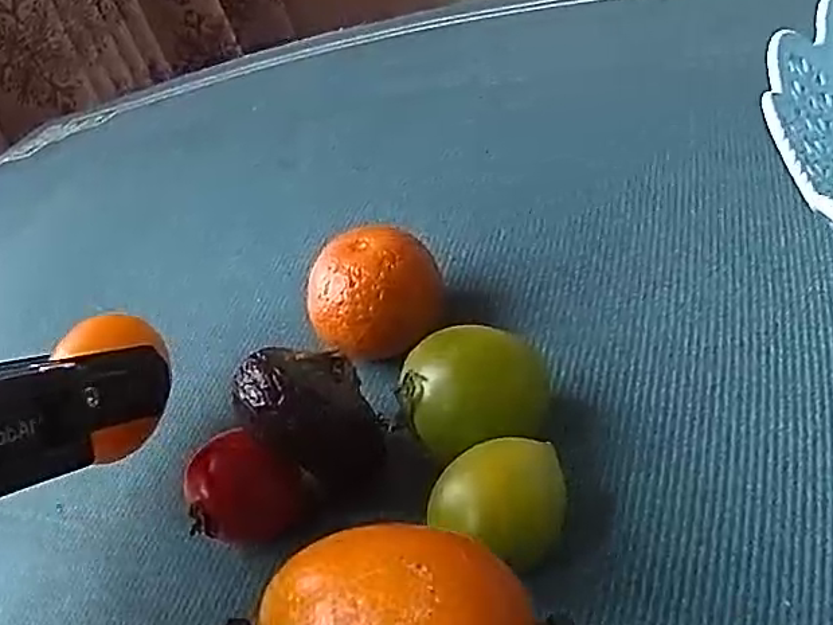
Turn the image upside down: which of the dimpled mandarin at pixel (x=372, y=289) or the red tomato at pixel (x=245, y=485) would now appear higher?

the red tomato

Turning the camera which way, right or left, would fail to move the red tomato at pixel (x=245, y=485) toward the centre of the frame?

right

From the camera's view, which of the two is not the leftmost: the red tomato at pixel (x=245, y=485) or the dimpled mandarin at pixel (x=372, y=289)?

the dimpled mandarin

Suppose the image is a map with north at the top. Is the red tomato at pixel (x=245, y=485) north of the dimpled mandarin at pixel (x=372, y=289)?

no

